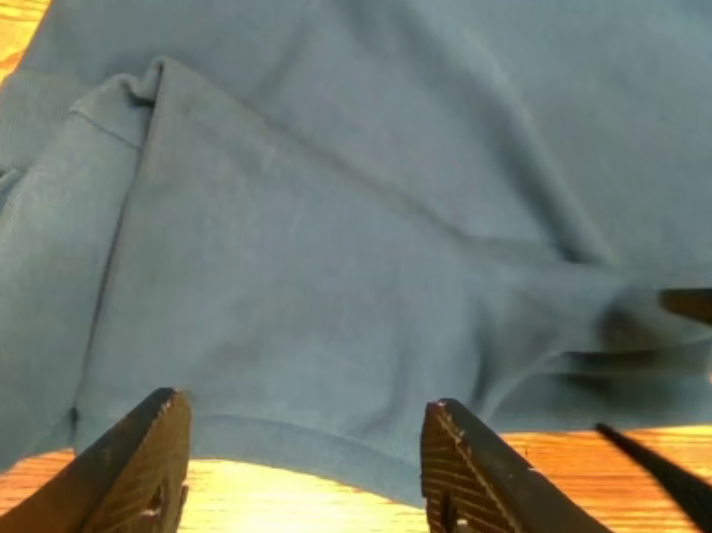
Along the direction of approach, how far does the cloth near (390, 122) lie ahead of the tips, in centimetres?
The cloth near (390, 122) is 22.7 cm ahead.
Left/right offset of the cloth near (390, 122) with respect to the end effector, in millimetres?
42 mm to the right to line up with the cloth near (390, 122).
